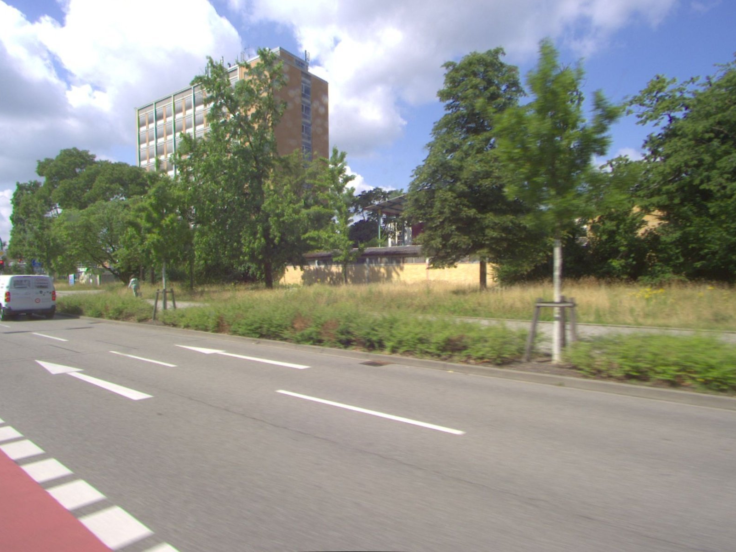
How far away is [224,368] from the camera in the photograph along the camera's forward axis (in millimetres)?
8171

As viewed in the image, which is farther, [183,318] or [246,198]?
[246,198]

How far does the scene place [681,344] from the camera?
6.94m

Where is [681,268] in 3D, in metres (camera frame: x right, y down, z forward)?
(14.42, -0.32, 21.38)

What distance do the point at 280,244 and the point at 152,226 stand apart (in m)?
13.5

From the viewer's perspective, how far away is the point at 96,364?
852cm

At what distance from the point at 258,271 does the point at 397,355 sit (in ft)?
112

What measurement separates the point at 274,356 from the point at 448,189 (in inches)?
496

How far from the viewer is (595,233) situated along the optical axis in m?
22.1

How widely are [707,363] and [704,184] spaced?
19.6 meters

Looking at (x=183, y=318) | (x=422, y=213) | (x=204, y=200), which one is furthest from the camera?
(x=204, y=200)

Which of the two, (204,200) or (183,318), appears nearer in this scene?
(183,318)

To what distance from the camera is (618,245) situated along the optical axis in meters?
22.3

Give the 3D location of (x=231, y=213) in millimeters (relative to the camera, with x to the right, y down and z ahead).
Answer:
(-8767, -3861, 28713)

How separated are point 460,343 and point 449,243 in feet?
43.3

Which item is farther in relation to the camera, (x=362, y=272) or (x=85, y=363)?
(x=362, y=272)

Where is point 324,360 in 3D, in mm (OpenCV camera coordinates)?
(-888, 1675, 9202)

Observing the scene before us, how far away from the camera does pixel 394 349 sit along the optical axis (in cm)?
935

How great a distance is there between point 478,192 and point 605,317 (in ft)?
31.2

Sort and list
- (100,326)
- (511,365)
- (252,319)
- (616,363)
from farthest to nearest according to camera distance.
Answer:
(100,326)
(252,319)
(511,365)
(616,363)

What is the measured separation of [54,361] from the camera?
8732mm

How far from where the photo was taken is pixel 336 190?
24967 mm

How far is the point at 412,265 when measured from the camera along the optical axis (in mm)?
34072
